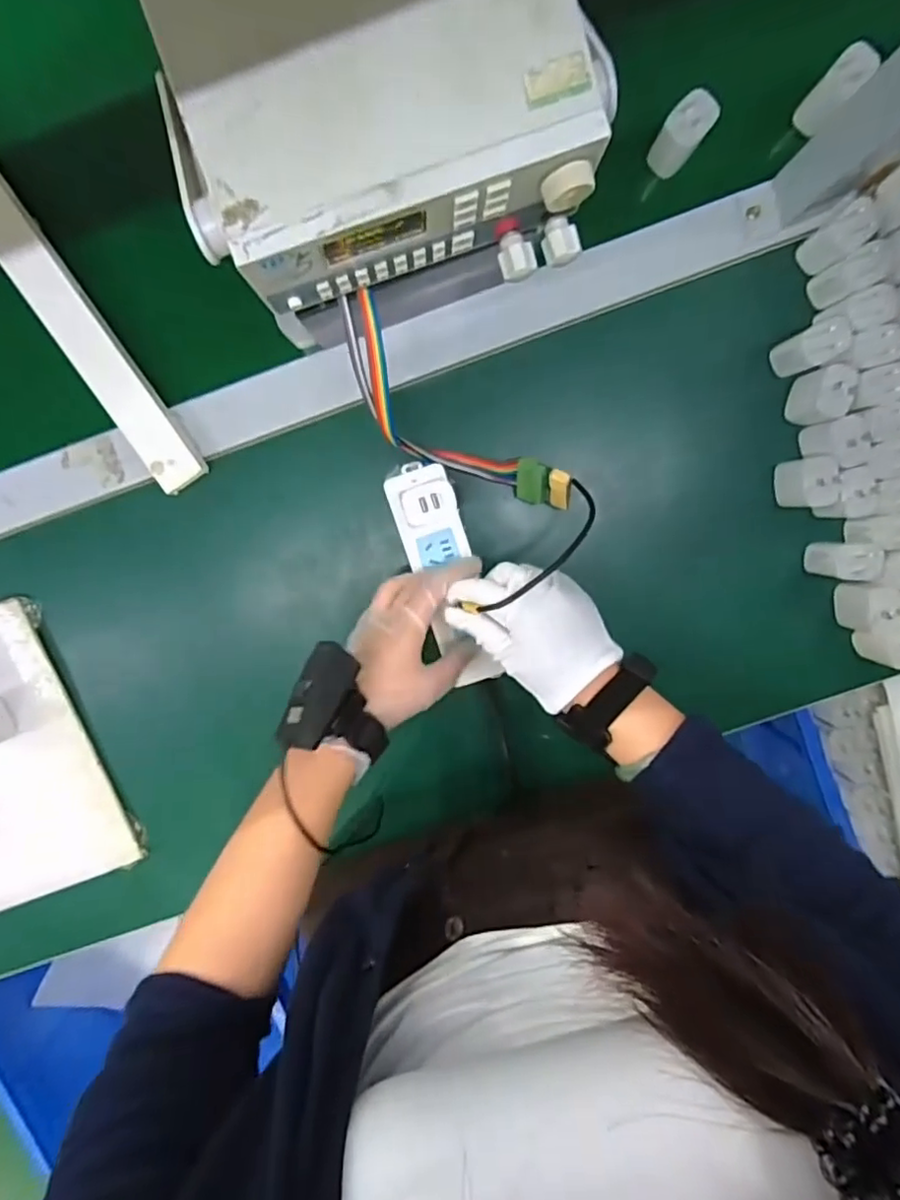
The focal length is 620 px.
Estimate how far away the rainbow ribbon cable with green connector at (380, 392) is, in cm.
49.6
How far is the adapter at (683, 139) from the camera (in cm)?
50.2
